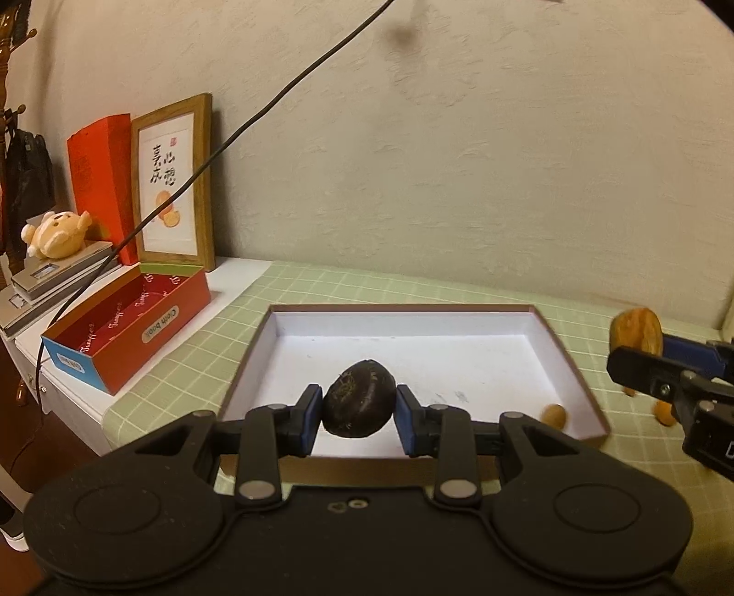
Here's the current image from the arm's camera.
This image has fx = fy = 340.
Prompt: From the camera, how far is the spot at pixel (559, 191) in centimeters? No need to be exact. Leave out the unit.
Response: 43

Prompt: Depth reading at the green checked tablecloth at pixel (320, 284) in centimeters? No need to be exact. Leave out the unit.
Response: 53

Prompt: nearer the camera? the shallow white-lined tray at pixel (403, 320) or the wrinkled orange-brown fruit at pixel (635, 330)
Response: wrinkled orange-brown fruit

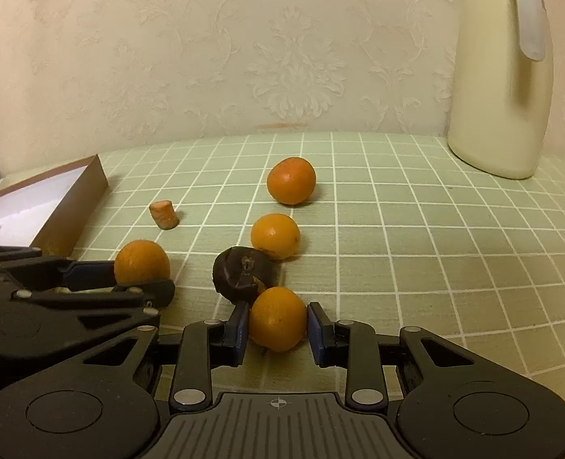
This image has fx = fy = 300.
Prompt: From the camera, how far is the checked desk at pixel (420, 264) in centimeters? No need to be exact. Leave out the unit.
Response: 20

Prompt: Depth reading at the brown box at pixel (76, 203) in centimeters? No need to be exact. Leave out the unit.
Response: 26

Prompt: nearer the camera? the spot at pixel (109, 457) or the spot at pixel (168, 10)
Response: spot at pixel (109, 457)

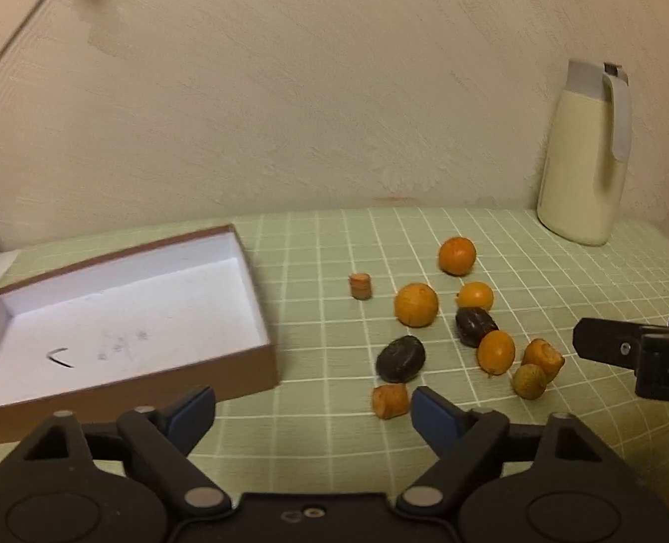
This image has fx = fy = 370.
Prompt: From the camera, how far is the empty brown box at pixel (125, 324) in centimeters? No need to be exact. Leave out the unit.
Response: 33

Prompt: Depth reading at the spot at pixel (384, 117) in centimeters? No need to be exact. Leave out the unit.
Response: 50

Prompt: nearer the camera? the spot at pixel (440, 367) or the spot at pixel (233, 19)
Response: spot at pixel (440, 367)

